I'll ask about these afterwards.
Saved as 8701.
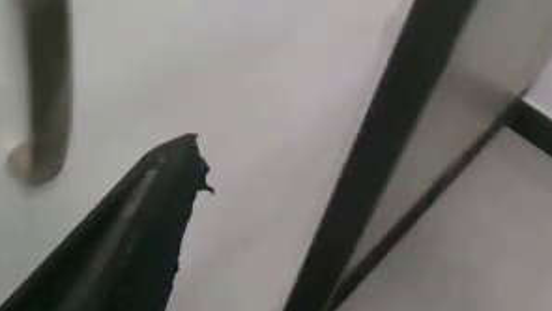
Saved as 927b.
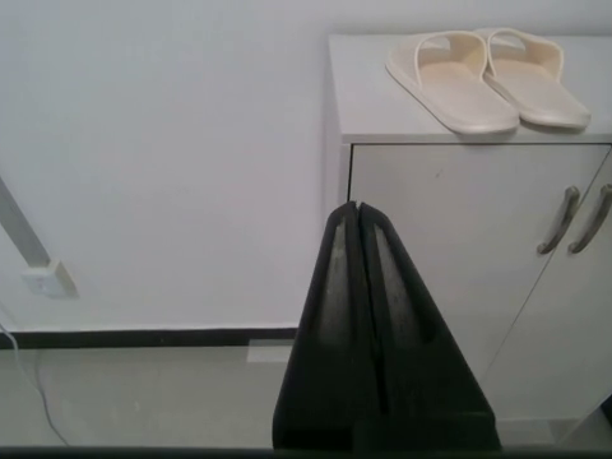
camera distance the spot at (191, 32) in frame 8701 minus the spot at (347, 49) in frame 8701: -14 cm
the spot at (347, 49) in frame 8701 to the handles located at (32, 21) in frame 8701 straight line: 24 cm
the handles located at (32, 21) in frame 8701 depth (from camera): 19 cm
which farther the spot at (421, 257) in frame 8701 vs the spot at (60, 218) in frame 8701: The spot at (421, 257) in frame 8701
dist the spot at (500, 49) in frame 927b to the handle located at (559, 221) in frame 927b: 21 cm
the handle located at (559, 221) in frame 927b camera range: 47 cm
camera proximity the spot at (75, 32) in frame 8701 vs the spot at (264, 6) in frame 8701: The spot at (75, 32) in frame 8701
